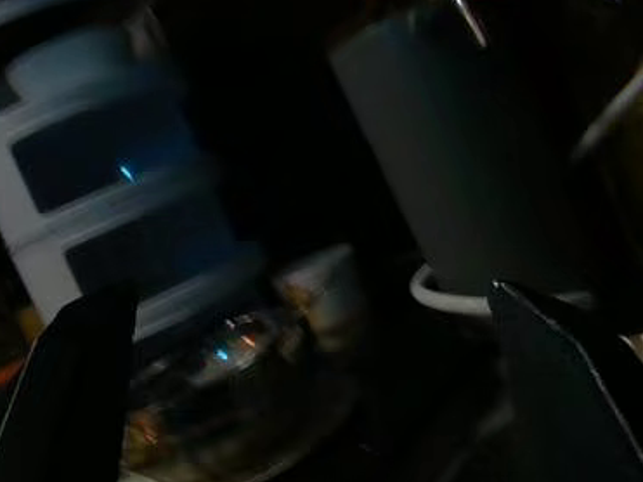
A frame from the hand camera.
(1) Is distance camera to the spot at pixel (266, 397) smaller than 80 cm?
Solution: Yes
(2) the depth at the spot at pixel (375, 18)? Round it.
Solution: Approx. 48 cm
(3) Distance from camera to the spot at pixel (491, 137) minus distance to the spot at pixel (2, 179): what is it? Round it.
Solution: Approx. -13 cm
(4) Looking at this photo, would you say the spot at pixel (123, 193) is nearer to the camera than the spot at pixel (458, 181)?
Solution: No
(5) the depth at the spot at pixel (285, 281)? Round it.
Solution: Approx. 62 cm
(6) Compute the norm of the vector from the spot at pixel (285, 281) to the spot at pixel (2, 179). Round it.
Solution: Approx. 27 cm
